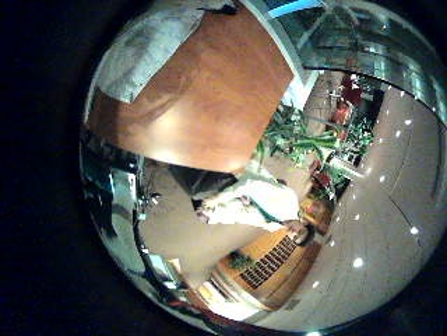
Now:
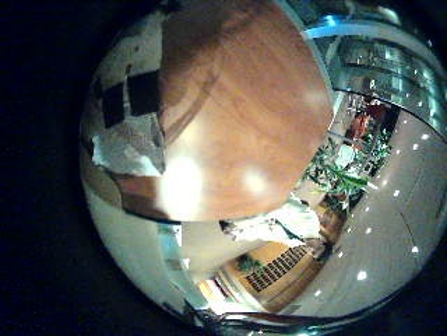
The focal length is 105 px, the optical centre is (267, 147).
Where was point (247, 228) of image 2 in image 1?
[219, 207]
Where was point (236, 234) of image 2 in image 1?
[209, 214]
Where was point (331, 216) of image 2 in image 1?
[319, 206]
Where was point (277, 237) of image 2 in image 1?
[254, 220]
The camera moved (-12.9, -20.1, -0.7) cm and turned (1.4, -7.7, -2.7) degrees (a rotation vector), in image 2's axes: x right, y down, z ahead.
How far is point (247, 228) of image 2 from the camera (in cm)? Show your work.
Match in image 1: (219, 207)
Lens distortion: too large to triangulate
Depth by eye ~ 71.9 cm
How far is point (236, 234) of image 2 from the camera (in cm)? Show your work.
Match in image 1: (209, 214)
Lens distortion: too large to triangulate
Depth by eye ~ 68.1 cm
